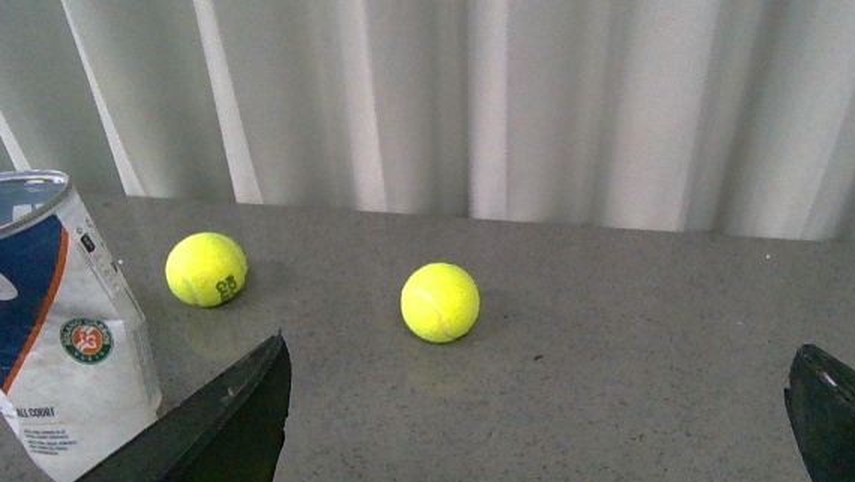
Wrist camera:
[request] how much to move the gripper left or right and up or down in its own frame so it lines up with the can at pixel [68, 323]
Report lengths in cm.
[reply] Aligning the claw with the can at pixel [68, 323] in the end effector's frame takes 22.2 centimeters left and 12.8 centimeters down.
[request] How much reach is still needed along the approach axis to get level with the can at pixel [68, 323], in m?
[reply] Measured along the approach axis, the fingertips are short of the can at pixel [68, 323] by 0.163 meters.
